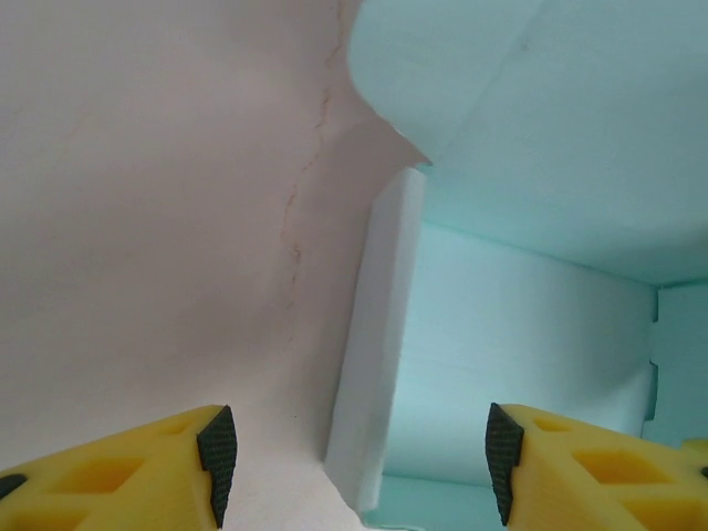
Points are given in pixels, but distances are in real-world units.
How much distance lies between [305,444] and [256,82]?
0.445ft

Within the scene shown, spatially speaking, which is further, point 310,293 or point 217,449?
point 310,293

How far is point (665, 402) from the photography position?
19.0cm

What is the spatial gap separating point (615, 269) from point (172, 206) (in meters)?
0.188

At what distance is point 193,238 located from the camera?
15.2 cm

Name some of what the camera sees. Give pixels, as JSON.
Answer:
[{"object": "upright side wall", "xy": [376, 332]}]

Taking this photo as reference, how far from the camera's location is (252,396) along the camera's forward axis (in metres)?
0.151

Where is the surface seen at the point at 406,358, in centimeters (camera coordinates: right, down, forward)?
(2.0, 3.6, 16.9)

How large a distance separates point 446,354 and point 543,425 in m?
0.094

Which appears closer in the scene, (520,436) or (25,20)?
(520,436)

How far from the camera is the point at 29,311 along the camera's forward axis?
0.135 m

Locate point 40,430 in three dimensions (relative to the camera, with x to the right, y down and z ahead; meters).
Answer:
(-0.096, 0.051, 0.132)

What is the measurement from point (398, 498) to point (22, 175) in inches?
6.57

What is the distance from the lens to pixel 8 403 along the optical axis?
0.429 feet

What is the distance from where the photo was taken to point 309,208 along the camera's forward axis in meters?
0.166

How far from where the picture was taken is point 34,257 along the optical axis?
0.138m

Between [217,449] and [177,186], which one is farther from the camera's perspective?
[177,186]

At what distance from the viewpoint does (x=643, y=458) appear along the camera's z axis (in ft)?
0.220
